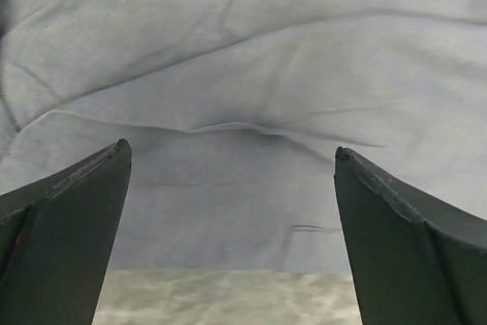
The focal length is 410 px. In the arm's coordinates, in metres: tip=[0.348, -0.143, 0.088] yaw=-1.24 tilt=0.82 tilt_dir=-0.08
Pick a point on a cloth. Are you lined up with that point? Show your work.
Cloth: pixel (242, 15)
Spot straight below the gripper: (182, 120)
Error right in the picture ≈ 0.034 m
Error up in the picture ≈ 0.055 m
Picture right, in the arm's axes = (cos(yaw), sin(yaw)) = (cos(-1.24), sin(-1.24)) = (0.325, -0.946)
Picture up, in the arm's axes = (-sin(yaw), cos(yaw)) = (0.946, 0.325)
Move = error right × picture right + error up × picture up = 0.034 × (0.325, -0.946) + 0.055 × (0.946, 0.325) = (0.063, -0.014) m
Target = tip + move = (0.348, -0.143) + (0.063, -0.014) = (0.411, -0.157) m
Distance to move = √(0.063² + (-0.014)²) = 0.065 m
Lined up (within 0.02 m)? 0.065 ≥ 0.02, so no
